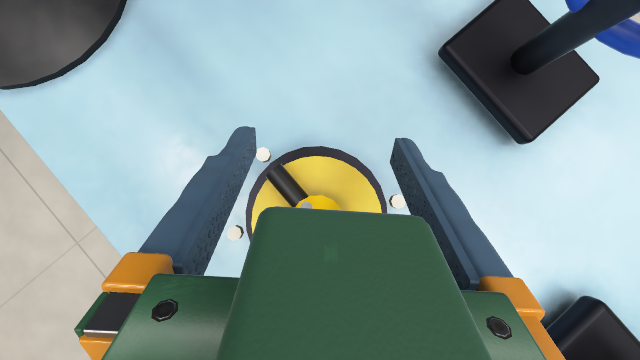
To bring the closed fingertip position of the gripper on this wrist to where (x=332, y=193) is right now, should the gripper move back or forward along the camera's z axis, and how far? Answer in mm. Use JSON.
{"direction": "forward", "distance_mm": 27}

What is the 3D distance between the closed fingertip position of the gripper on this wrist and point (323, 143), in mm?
131

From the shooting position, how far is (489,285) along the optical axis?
77 millimetres

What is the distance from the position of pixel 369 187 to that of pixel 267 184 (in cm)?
7.0

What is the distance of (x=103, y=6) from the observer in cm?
29.0

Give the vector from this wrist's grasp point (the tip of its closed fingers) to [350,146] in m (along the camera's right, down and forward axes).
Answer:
(0.029, -0.015, 0.130)

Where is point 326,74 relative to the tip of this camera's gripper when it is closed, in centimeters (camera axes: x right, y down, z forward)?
(0.4, -9.2, 13.4)

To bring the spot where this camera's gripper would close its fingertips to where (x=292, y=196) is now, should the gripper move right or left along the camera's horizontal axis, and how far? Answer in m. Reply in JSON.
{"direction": "left", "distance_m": 0.021}

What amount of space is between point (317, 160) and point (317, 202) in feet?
0.099

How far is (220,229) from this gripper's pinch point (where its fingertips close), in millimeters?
83

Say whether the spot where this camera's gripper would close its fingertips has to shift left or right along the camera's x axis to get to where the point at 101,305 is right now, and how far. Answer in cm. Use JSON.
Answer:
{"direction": "left", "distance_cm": 5.2}

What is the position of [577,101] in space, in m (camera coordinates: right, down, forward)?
(0.253, -0.077, 0.276)

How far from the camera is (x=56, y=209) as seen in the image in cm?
105.2

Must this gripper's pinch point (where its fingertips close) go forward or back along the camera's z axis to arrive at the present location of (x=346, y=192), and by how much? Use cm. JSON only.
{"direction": "forward", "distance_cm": 2.7}

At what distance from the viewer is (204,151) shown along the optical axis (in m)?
0.294

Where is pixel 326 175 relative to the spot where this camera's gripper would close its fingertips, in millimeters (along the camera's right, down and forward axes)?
(2, 18, 27)

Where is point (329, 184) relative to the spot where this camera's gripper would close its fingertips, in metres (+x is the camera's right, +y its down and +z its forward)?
(0.004, 0.024, 0.027)

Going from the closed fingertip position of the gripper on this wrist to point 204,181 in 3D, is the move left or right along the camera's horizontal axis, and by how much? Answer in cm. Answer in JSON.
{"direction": "left", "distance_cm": 4.8}

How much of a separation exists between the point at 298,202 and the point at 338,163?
0.128 feet

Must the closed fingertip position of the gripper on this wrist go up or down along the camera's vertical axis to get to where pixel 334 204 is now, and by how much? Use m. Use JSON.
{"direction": "down", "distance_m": 0.037}
